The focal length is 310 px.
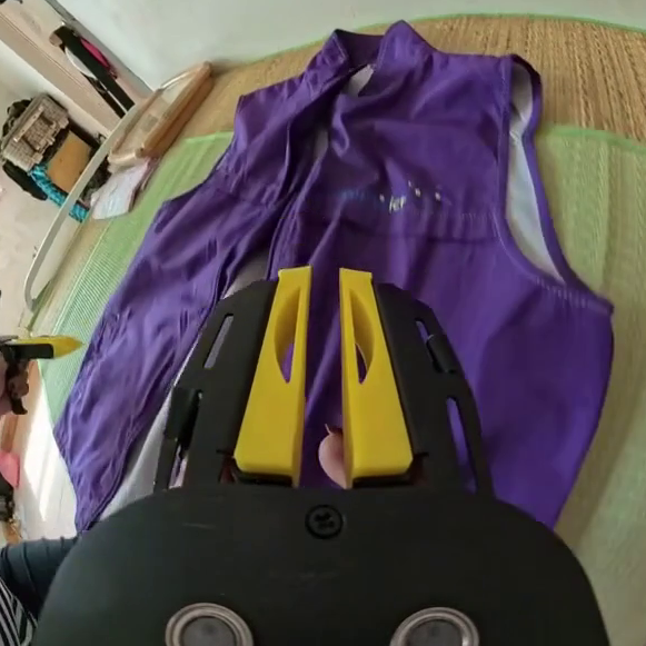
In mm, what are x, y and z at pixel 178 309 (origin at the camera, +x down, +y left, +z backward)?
(-14, 195, -397)

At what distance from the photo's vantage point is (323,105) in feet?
1.15

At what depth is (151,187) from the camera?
0.63m

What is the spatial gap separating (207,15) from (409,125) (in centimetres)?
68.0

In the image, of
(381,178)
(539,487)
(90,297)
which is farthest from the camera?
(90,297)

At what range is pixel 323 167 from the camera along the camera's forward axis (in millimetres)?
323

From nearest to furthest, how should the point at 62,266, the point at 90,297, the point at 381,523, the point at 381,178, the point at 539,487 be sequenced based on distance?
the point at 381,523, the point at 539,487, the point at 381,178, the point at 90,297, the point at 62,266

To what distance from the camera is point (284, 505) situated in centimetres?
5.1

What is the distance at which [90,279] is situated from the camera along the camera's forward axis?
641 mm

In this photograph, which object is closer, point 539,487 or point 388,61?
point 539,487

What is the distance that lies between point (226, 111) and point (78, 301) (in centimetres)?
58.6

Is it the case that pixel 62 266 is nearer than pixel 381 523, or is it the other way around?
pixel 381 523

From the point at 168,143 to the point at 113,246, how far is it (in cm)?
28.7

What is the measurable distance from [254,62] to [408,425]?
0.89 meters

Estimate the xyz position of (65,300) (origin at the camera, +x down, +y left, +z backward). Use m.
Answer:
(-0.038, 0.729, -0.706)

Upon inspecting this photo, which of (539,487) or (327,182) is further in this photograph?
(327,182)

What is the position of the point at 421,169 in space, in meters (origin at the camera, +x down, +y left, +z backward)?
(-0.150, -0.099, -0.274)

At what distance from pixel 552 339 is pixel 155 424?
41.2cm

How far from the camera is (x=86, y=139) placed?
5.397 feet

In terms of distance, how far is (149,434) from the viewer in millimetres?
344

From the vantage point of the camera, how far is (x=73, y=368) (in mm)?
537

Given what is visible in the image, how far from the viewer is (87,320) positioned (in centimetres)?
57.8

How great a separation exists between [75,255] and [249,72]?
2.490 ft
